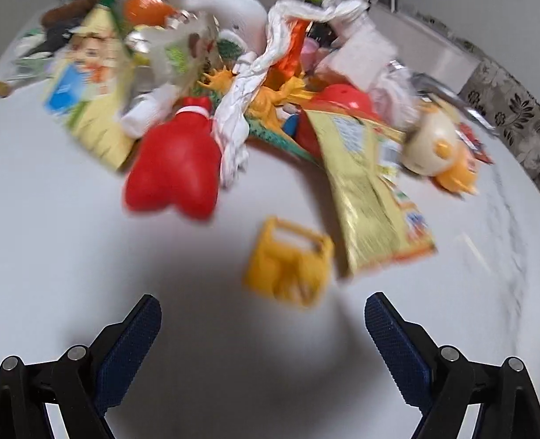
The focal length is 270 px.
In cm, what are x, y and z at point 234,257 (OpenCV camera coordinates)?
(-1.8, 1.9, 13.6)

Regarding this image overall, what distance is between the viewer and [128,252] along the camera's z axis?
0.410 ft

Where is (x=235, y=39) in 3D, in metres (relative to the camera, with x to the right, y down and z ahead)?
(-0.023, -0.123, 0.155)

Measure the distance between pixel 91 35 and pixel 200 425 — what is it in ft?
0.648

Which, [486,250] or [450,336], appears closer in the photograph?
[450,336]

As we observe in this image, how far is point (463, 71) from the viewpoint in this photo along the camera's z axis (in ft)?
0.897

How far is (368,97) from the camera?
17.6 cm

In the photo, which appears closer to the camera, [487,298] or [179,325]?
[179,325]

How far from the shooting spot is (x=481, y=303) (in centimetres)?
15.2

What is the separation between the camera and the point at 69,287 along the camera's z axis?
10.6cm

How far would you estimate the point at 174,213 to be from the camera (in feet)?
0.467

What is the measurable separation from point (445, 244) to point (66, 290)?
0.246m

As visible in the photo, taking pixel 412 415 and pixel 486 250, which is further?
pixel 486 250

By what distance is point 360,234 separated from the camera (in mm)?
134

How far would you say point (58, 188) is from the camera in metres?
0.134

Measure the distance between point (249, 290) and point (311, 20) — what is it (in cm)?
17.7

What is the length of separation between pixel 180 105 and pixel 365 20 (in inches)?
5.97

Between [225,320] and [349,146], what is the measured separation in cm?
11.3

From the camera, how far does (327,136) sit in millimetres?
143

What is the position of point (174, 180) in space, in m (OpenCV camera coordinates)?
(-0.045, -0.019, 0.123)

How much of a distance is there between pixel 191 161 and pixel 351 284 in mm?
105
